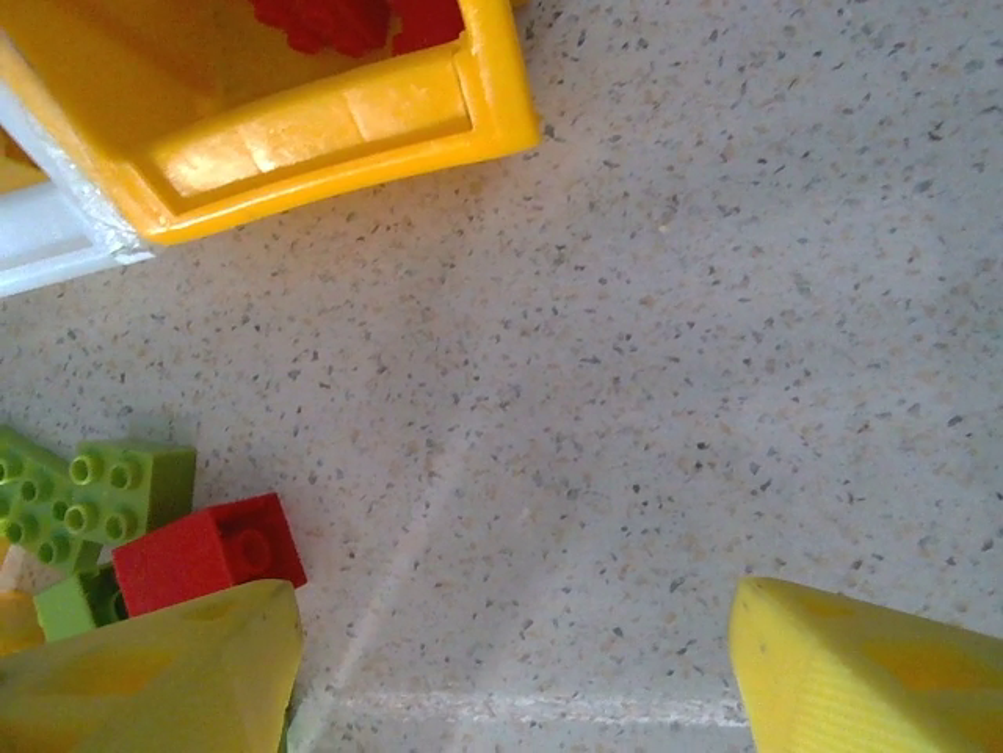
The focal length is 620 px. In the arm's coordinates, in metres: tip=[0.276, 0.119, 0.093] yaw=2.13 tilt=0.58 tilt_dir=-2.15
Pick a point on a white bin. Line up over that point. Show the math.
White bin: at (39, 253)
Spot straight below the gripper: (591, 523)
Offset right in the image ≈ -0.162 m
Offset up in the image ≈ 0.082 m
Image right, in the arm's axes = (cos(yaw), sin(yaw)) = (cos(2.13), sin(2.13)) = (-0.531, 0.848)
Image up, in the arm's axes = (-sin(yaw), cos(yaw)) = (-0.848, -0.531)
Move = offset right · image right + offset up · image up = -0.162 · (-0.531, 0.848) + 0.082 · (-0.848, -0.531) = (0.016, -0.181) m
New position = tip + move = (0.276, 0.119) + (0.016, -0.181) = (0.292, -0.062) m
Length of the move = √(0.016² + (-0.181)²) = 0.182 m
Lined up before moving (within 0.02 m)? 0.182 ≥ 0.02, so no
